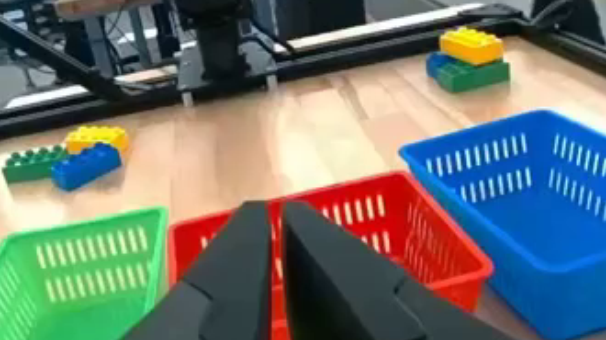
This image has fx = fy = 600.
Splitting the photo down the middle, which half would be wrong to throw away if the part of the green basket at column 70, row 285 is needed, right or left? Answer: left
If the robot kept only the right half of the image, would the part of the green basket at column 70, row 285 still be visible? Answer: no
